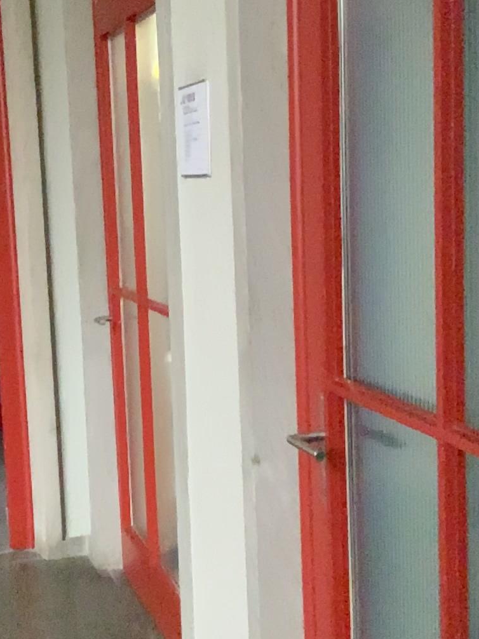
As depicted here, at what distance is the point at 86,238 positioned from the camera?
375 cm

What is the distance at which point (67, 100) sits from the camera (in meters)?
3.79

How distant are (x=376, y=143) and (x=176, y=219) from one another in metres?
0.66

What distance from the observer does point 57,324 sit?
13.0 ft

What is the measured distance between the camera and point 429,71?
1.76 meters

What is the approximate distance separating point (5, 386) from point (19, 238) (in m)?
0.60

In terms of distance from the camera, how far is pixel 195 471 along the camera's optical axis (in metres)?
2.49

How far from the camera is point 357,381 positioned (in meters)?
2.11

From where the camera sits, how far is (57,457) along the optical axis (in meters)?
4.03

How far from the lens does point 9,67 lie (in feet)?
12.6

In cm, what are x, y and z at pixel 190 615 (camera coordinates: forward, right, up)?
(265, -13, -77)

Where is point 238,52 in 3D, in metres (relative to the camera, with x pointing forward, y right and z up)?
(2.03, 0.00, 0.54)

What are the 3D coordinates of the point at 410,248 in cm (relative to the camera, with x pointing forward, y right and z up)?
(205, 34, 14)

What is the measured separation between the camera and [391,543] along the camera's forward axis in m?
2.15

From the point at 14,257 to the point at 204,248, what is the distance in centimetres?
181
